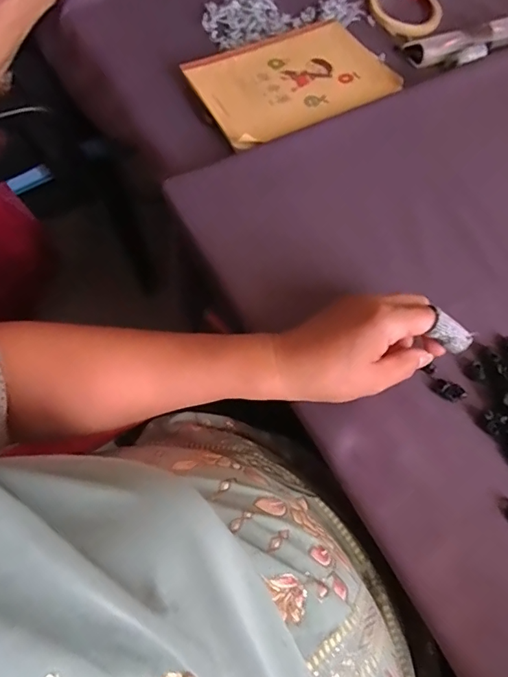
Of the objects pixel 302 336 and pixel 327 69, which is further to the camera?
pixel 327 69

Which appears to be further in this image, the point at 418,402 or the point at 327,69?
the point at 327,69

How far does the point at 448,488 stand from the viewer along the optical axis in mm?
337

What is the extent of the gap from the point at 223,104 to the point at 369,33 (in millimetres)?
236

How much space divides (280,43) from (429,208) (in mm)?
281

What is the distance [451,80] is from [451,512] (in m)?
0.461

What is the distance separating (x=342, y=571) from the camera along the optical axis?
0.283 m

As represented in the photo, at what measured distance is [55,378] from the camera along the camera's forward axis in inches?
11.69

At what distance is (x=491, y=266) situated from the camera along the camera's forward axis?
437 mm

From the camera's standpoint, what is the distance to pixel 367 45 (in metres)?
0.568

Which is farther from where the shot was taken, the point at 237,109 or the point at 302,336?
the point at 237,109

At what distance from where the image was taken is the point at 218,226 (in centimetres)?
40.7

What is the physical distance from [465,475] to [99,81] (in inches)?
21.74

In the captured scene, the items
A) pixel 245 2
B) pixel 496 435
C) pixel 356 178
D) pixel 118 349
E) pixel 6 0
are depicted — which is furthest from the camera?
pixel 245 2

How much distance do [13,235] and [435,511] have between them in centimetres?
69.7

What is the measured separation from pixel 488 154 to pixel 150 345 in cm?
40.0

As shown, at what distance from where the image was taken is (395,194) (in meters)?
0.461

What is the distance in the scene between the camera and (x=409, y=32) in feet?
1.945

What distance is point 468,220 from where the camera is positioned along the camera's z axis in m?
0.455

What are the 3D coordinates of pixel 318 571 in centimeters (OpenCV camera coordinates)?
(3.7, 13.5, 26.6)

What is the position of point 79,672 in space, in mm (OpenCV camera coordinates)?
(-54, 104, 143)

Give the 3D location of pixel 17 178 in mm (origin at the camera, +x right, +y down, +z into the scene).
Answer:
(-356, -242, 693)

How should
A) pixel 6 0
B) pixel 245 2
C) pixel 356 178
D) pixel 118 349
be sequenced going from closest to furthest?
pixel 118 349
pixel 356 178
pixel 6 0
pixel 245 2
